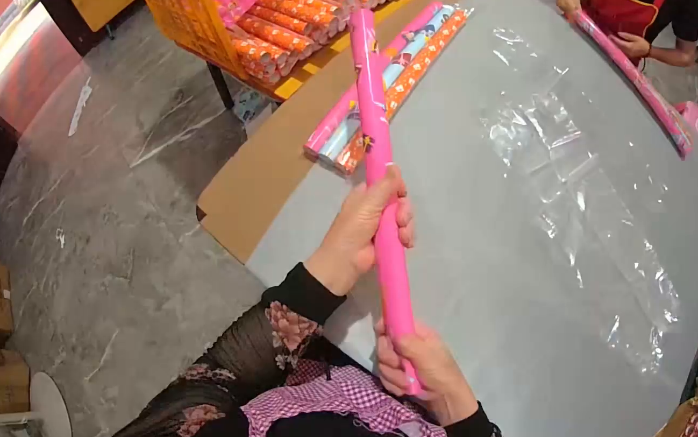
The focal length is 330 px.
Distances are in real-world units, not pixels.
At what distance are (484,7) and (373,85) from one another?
52.6 centimetres

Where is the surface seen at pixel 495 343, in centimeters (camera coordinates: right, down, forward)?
(21.1, 18.3, 42.8)

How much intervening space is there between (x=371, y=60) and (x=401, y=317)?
29.4cm

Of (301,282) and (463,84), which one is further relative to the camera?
(463,84)

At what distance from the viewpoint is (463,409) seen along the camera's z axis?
0.33 m

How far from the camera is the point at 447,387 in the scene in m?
0.33

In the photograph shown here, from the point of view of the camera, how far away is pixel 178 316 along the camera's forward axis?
940mm

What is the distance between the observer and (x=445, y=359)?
33.9 centimetres

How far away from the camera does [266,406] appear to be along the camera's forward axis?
0.25 meters

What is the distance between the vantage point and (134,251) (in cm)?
101.1

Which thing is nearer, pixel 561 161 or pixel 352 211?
pixel 352 211

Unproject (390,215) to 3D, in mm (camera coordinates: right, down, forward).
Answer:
(44, -3, 347)

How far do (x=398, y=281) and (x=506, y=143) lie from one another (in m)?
0.34

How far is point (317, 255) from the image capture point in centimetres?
35.4

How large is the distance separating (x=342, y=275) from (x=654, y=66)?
2.40 meters

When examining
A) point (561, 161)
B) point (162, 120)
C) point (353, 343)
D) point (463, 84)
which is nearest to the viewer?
point (353, 343)

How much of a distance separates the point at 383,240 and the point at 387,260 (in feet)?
0.07

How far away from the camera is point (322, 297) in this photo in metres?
0.36

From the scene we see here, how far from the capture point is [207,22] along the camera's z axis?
517 mm

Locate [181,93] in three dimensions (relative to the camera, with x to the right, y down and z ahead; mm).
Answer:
(-712, -521, 1196)

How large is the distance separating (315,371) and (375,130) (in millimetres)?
360

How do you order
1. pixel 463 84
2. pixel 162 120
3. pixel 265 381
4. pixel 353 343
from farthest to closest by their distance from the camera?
1. pixel 162 120
2. pixel 463 84
3. pixel 353 343
4. pixel 265 381
